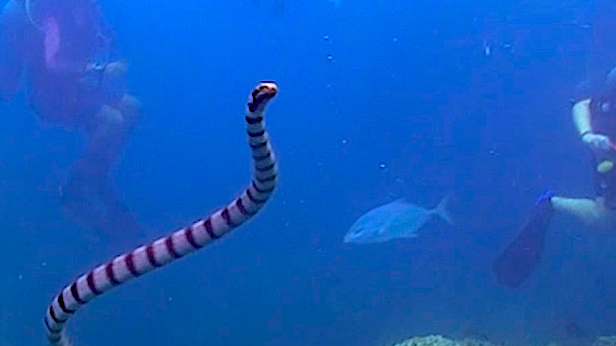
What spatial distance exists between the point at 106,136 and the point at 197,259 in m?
9.07

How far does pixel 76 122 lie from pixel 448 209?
10.5 m

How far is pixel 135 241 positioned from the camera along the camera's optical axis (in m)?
12.9

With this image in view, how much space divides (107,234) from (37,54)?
3.31m

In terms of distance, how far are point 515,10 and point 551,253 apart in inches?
418

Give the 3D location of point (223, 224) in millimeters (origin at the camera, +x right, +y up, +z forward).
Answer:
(-400, -243, 4080)

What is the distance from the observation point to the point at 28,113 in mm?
21753

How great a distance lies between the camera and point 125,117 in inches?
458

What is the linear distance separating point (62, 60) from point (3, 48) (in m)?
0.85

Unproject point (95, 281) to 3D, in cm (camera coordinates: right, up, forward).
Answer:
(-113, -57, 456)

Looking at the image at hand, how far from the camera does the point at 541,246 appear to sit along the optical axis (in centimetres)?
977

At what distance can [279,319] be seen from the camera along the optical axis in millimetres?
16200

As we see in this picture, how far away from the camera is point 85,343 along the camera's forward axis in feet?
45.4

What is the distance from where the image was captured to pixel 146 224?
24279mm

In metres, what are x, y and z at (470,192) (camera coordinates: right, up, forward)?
(3.96, -0.47, 21.91)

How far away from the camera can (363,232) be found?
9.65 meters

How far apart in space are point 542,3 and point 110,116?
1796 centimetres

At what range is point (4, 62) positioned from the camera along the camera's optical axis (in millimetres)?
10873
